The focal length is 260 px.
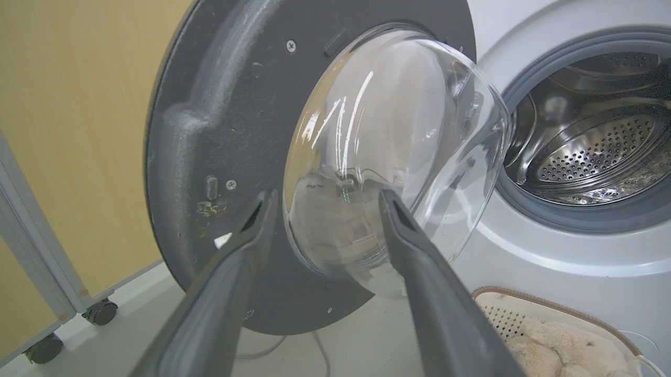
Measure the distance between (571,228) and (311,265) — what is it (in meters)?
0.510

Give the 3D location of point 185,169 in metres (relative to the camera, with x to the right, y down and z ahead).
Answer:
(-0.099, -0.008, 0.169)

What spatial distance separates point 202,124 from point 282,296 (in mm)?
186

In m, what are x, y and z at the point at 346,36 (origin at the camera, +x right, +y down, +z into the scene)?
(0.010, -0.120, 0.212)

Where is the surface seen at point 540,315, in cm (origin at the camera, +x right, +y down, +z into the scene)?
(43.4, 28.3, 52.4)

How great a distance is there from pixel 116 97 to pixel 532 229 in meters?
0.910

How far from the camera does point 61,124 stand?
1.552 feet

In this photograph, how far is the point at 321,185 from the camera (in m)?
0.221

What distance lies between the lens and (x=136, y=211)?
0.631 m

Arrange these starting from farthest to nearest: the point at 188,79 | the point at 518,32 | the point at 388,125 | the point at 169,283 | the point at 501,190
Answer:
1. the point at 169,283
2. the point at 501,190
3. the point at 518,32
4. the point at 388,125
5. the point at 188,79

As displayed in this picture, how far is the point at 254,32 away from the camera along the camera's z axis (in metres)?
0.170

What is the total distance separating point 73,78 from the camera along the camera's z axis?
0.470 m

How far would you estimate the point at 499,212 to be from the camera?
52.3 centimetres

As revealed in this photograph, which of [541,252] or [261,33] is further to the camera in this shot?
[541,252]

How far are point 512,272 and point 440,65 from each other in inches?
20.17

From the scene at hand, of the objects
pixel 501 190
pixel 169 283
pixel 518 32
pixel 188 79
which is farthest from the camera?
pixel 169 283

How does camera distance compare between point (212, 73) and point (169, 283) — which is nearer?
point (212, 73)

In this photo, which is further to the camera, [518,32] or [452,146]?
[518,32]

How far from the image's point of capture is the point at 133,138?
58.6 cm

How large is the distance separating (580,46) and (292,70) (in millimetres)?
454

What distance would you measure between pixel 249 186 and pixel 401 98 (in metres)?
0.148

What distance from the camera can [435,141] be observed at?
0.248m

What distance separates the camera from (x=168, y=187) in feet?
0.556
